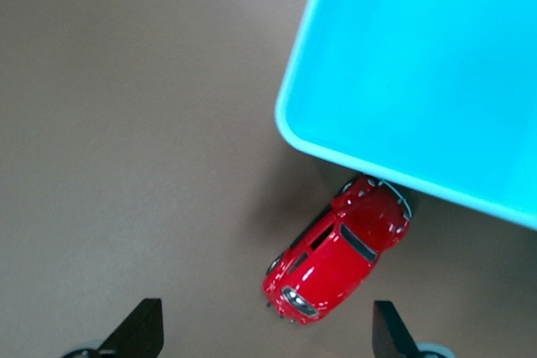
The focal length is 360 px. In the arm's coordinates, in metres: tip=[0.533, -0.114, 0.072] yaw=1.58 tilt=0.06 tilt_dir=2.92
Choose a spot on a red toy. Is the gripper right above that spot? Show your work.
Red toy: pixel (336, 251)
Going straight down, the gripper lands at: (275, 265)
Offset right in the picture ≈ 0.037 m
Offset up in the picture ≈ 0.013 m
Picture right, in the arm's axes = (cos(yaw), sin(yaw)) = (cos(1.58), sin(1.58)) = (-0.009, 1.000)
Picture up, in the arm's axes = (-sin(yaw), cos(yaw)) = (-1.000, -0.009)
Move = offset right × picture right + offset up × picture up = 0.037 × (-0.009, 1.000) + 0.013 × (-1.000, -0.009) = (-0.013, 0.037) m
Goal = tip + move = (0.533, -0.114) + (-0.013, 0.037) = (0.520, -0.077) m
Distance to move = √((-0.013)² + 0.037²) = 0.039 m
Lined up (within 0.02 m)? 0.039 ≥ 0.02, so no
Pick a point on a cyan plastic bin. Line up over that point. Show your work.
Cyan plastic bin: pixel (438, 74)
Going straight down, the gripper lands at: (275, 265)
Offset right in the picture ≈ 0.109 m
Offset up in the picture ≈ 0.123 m
Picture right, in the arm's axes = (cos(yaw), sin(yaw)) = (cos(1.58), sin(1.58)) = (-0.009, 1.000)
Picture up, in the arm's axes = (-sin(yaw), cos(yaw)) = (-1.000, -0.009)
Move = offset right × picture right + offset up × picture up = 0.109 × (-0.009, 1.000) + 0.123 × (-1.000, -0.009) = (-0.124, 0.108) m
Goal = tip + move = (0.533, -0.114) + (-0.124, 0.108) = (0.409, -0.006) m
Distance to move = √((-0.124)² + 0.108²) = 0.164 m
Lined up to begin with (within 0.02 m)? 0.164 ≥ 0.02, so no
